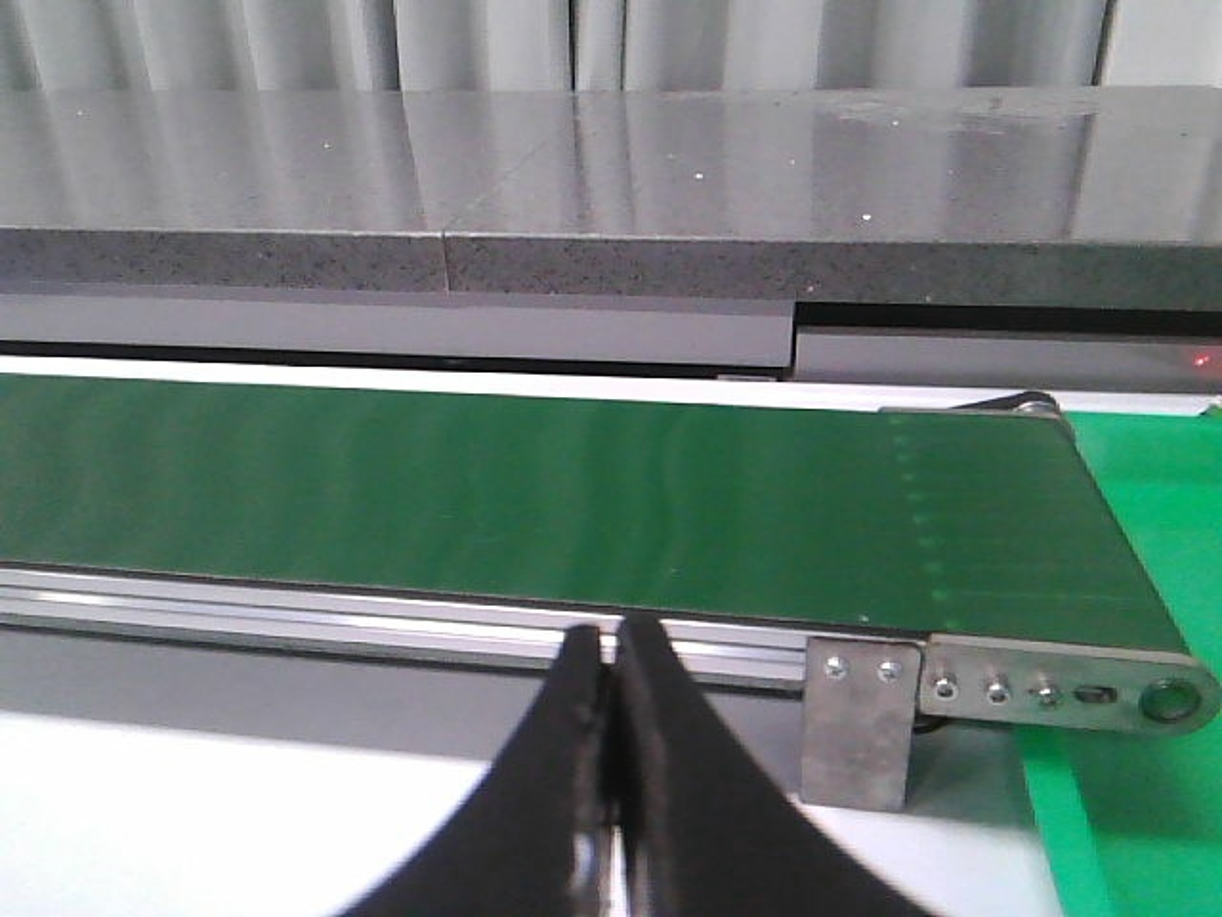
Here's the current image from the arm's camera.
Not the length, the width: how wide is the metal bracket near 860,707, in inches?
Roughly 1.3in

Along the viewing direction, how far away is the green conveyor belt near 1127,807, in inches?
Roughly 12.2in

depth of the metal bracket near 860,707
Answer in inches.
Roughly 11.7in

